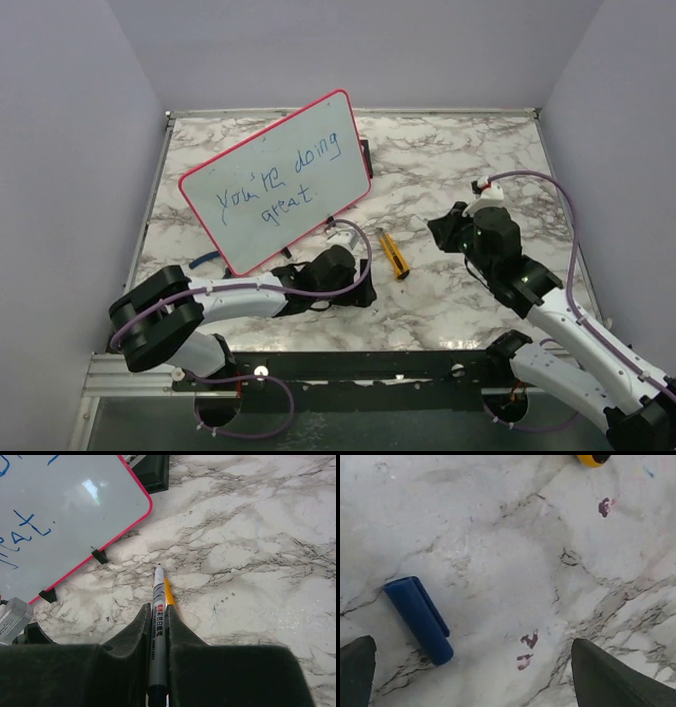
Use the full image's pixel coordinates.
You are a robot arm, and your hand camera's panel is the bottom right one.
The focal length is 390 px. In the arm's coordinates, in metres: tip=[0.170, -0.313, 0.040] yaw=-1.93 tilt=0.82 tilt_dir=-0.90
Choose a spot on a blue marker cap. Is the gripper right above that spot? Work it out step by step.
Blue marker cap: pixel (419, 619)
Where the gripper would land: (446, 630)
Offset right in the picture ≈ -0.013 m
Offset up in the picture ≈ 0.008 m
Picture right, in the arm's axes = (cos(yaw), sin(yaw)) = (cos(-1.93), sin(-1.93)) = (-0.352, -0.936)
Picture up, in the arm's axes = (-sin(yaw), cos(yaw)) = (0.936, -0.352)
Move = offset right * picture right + offset up * picture up = -0.013 * (-0.352, -0.936) + 0.008 * (0.936, -0.352) = (0.012, 0.009) m
New position = tip + move = (0.170, -0.313) + (0.012, 0.009) = (0.182, -0.304) m
Length of the move = sqrt(0.012^2 + 0.009^2) = 0.015 m
Lined up (within 0.02 m)? 0.015 < 0.02, so yes
